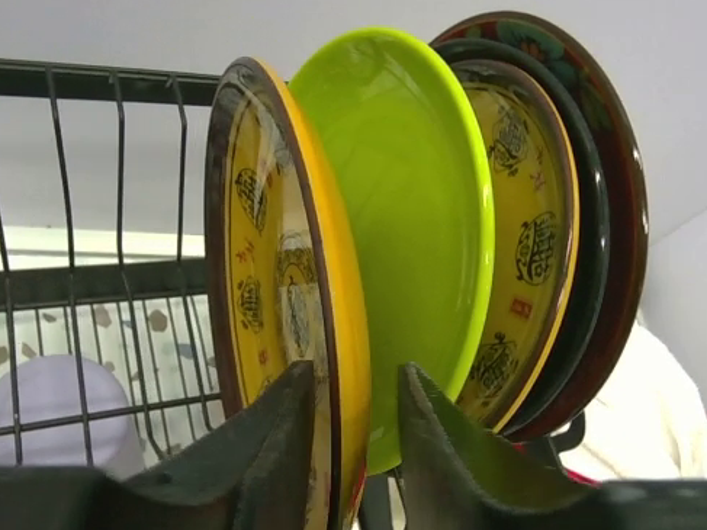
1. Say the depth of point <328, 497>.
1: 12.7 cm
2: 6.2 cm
1
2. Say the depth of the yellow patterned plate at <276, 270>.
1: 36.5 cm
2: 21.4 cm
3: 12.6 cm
2
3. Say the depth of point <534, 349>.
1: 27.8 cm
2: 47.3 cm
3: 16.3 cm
3
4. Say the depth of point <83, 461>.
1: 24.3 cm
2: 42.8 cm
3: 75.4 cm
1
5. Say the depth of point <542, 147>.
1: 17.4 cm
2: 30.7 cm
1
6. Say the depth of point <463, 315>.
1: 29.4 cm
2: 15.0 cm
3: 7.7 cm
2
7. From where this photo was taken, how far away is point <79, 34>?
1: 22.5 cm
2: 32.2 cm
2
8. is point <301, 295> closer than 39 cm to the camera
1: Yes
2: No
1
